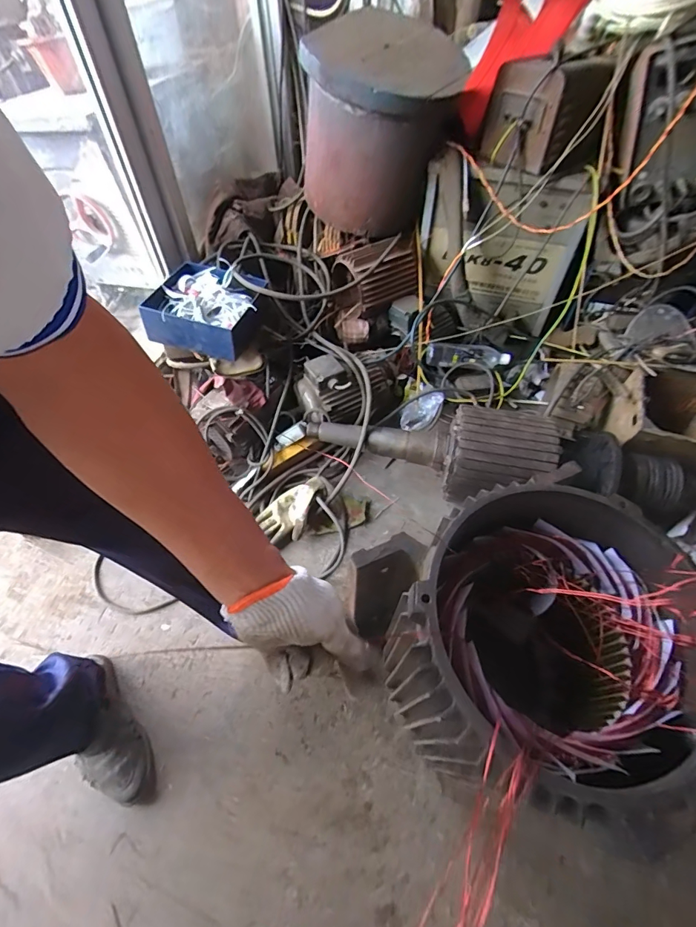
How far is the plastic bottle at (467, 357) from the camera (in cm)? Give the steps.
Endpoints: (425, 354), (511, 358)
Physical size ≈ 25.3 cm
Apparent size = √((511 - 425)² + (358 - 354)²) = 86 px
Focal length ≈ 430 px
Distance = focal length · physical size / apparent size = 430 · 25.3 / 86 = 126.5 cm
